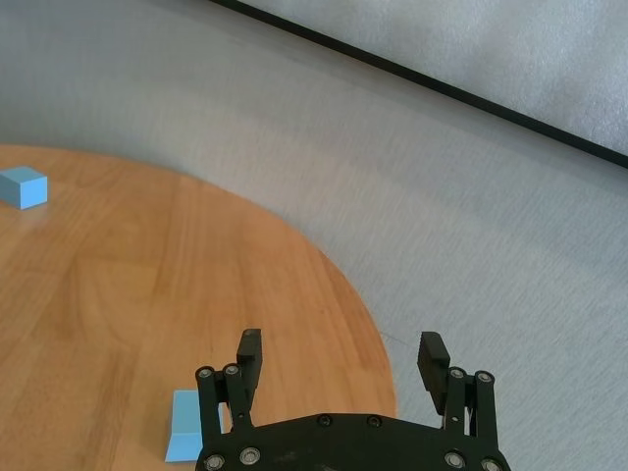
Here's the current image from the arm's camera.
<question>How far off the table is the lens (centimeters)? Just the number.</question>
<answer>25.2</answer>
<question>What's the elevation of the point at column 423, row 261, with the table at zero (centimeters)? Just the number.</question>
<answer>2.6</answer>
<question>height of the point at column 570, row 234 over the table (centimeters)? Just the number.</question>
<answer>14.1</answer>
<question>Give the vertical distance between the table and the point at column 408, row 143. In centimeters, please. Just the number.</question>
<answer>16.6</answer>
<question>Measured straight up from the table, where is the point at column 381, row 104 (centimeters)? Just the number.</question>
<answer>19.8</answer>
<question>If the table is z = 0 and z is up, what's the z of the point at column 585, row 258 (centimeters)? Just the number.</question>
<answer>12.0</answer>
